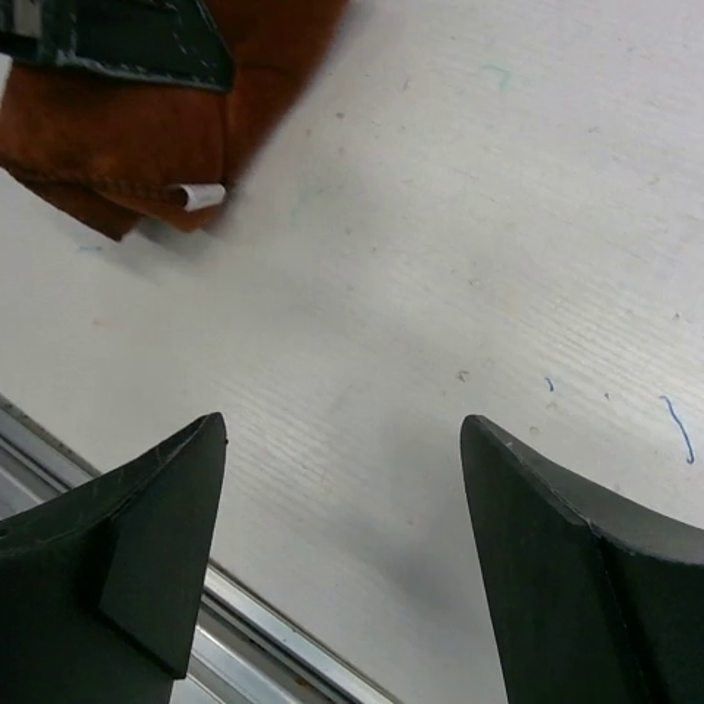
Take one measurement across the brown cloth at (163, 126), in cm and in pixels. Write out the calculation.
Physical span ≈ 12.6 cm
Edges: (14, 176), (308, 79)
Apparent span = √((308 − 14)² + (176 − 79)²) = 310 px
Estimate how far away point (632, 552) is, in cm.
6.8
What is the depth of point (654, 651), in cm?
5.8
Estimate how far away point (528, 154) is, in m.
0.22
